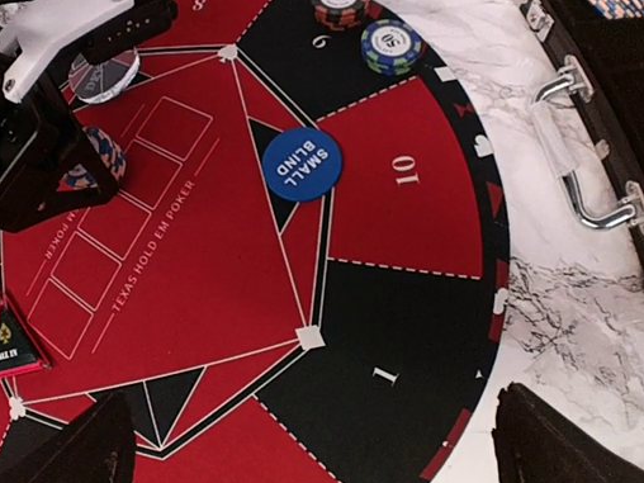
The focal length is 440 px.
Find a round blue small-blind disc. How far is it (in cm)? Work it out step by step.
Position in the image: (303, 157)
Endpoints: (263, 164), (341, 164)
Apparent size = 341 − 263 = 78 px
Actual size ≈ 4.8 cm
Depth = focal length × actual size ÷ apparent size = 440 × 4.8 ÷ 78 = 27.1 cm
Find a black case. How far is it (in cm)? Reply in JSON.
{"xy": [610, 58], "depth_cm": 25.6}
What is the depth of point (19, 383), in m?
0.229
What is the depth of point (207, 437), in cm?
21.4
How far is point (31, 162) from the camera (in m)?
0.160
